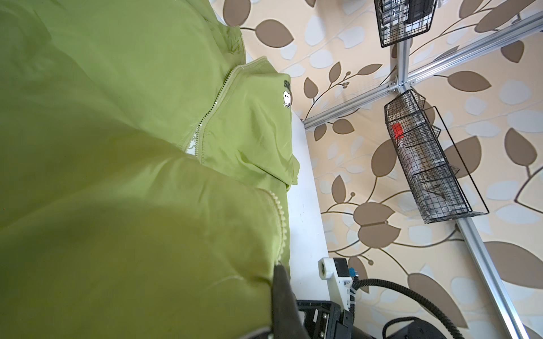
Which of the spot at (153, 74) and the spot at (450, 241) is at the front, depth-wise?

The spot at (153, 74)

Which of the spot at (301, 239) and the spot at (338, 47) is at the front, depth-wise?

The spot at (301, 239)

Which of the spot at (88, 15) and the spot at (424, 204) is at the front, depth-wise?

The spot at (88, 15)

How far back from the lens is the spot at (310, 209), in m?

Approx. 0.651 meters

